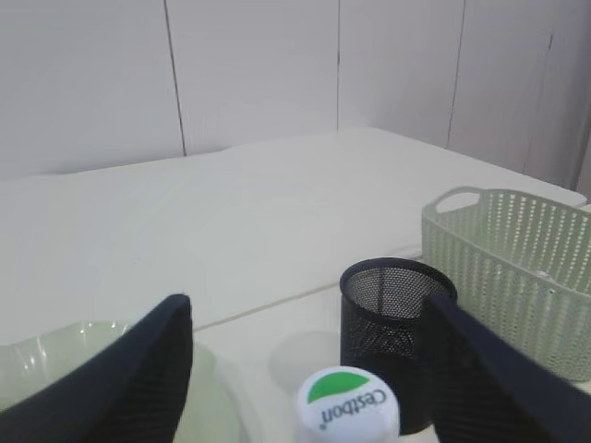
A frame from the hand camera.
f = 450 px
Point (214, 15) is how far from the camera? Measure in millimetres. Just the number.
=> 845
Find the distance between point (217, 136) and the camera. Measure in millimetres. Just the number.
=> 940
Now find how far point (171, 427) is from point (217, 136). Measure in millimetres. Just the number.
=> 870
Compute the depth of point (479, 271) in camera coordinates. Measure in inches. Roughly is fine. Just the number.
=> 18
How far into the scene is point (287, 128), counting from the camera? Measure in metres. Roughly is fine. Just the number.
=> 1.01
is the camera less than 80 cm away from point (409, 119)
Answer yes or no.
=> no
